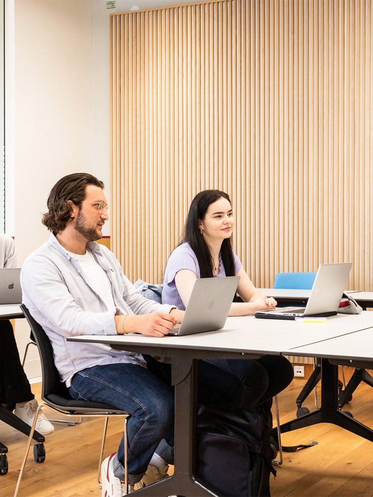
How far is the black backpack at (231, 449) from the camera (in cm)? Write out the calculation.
Edges: (237, 409), (237, 496)
True size ~ 30.1 cm
Apparent size = 496 - 409 = 87 px
Focal length ~ 750 px
Distance from the camera = focal length * true size / apparent size = 750 * 30.1 / 87 = 259.5 cm
